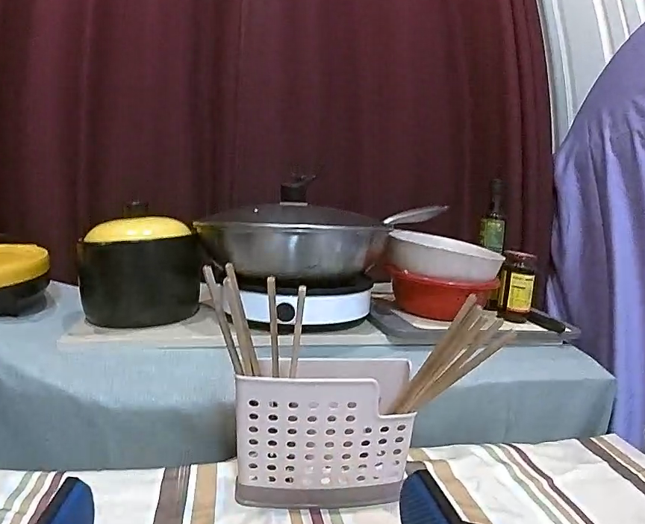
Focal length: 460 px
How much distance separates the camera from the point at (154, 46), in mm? The point at (154, 46) sits about 990 millimetres away.
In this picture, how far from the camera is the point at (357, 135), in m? Somewhere near 1.123 metres.
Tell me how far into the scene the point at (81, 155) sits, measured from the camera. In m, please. Approximately 1.002 metres.
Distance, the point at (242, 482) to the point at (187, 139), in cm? 86.0 centimetres or so.
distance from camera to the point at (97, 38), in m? Roughly 0.971 metres.
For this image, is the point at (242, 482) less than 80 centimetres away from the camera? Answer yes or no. yes
